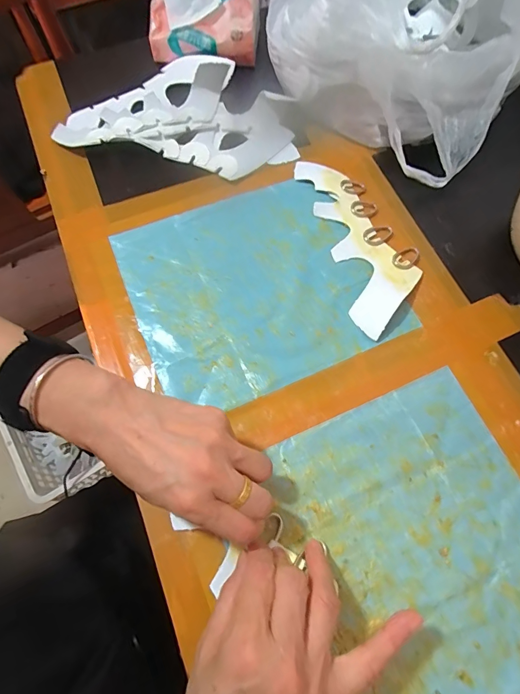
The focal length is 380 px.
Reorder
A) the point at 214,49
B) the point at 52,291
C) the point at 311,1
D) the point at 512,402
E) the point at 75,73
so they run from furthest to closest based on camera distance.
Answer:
the point at 52,291 > the point at 75,73 > the point at 214,49 > the point at 311,1 > the point at 512,402

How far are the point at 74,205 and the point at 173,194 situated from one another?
108 millimetres

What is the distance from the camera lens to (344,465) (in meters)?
0.307

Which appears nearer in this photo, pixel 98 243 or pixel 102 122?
pixel 98 243

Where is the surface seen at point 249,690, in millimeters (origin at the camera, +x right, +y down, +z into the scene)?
(-6, 175, 186)

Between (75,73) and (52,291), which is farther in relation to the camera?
(52,291)

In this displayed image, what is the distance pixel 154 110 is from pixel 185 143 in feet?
0.188

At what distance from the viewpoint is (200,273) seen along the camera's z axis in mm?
388

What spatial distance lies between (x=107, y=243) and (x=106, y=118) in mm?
178

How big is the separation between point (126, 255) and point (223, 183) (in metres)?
0.136

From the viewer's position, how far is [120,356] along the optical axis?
0.349 meters

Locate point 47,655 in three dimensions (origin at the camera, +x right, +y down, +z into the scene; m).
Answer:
(-0.119, 0.173, 0.207)

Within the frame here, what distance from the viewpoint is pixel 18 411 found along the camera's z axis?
25.1cm

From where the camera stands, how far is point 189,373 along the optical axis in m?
0.341

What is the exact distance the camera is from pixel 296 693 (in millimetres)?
186

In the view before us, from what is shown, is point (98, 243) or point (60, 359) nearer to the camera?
point (60, 359)

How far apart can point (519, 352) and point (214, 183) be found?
0.355m

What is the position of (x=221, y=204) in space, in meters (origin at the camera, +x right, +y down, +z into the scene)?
(-0.042, -0.154, 0.421)

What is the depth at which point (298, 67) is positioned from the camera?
16.58 inches

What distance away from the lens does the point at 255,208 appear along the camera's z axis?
0.413 m

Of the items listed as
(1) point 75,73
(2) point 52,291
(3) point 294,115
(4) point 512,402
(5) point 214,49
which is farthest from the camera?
(2) point 52,291

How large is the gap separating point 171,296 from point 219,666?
0.951 feet

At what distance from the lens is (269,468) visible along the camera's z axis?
0.265 meters
